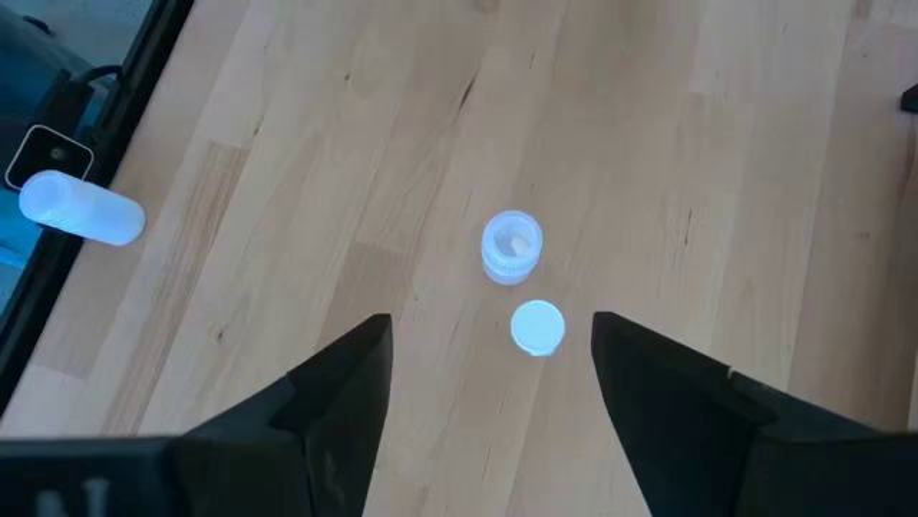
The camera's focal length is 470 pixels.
### How far apart sideways are the gripper tips and the small bottle @ 65,203, and in what direction?
Left 244 mm.

### How far ahead of the fingertips is the small bottle @ 65,203, measured along the gripper's pointing direction?
169 mm.

